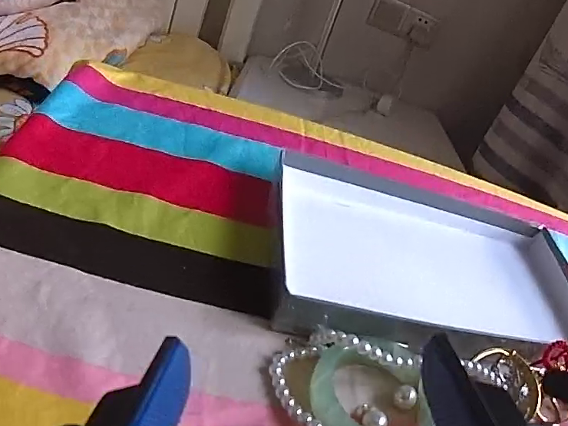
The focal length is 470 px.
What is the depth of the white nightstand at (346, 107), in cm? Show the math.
Real size ≈ 51.5 cm
Edges: (239, 73), (449, 141)
Apparent size = √((449 - 239)² + (141 - 73)²) = 221 px
Distance from the camera = focal length × real size / apparent size = 470 × 51.5 / 221 = 109.5 cm
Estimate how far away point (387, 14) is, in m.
1.086
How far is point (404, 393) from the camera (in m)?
0.271
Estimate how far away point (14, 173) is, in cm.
30.3
